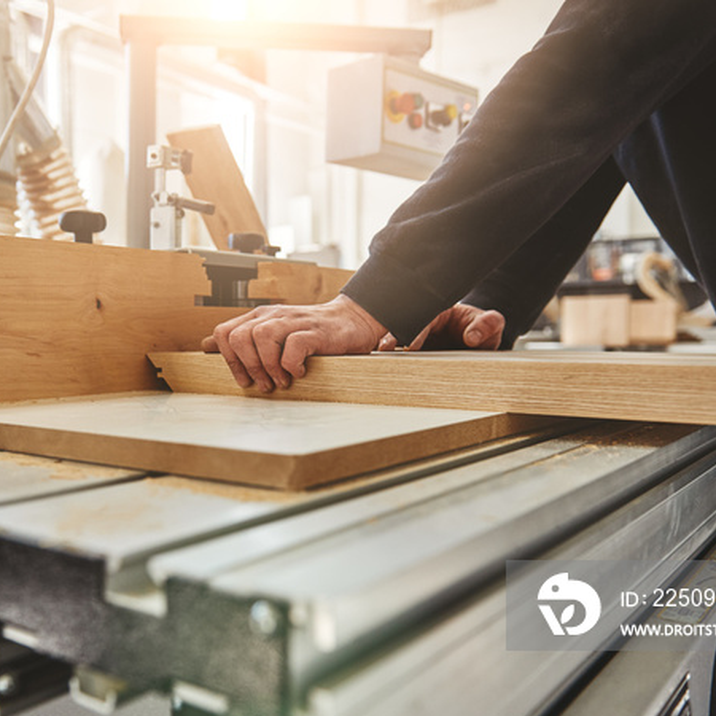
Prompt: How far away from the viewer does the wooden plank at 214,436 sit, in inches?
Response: ~21.7 inches.

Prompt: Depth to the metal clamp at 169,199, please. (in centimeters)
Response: ~111.1 centimeters.

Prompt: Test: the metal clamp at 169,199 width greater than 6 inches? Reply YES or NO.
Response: NO.

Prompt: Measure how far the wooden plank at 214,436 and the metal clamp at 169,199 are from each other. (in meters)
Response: ~0.615 meters.

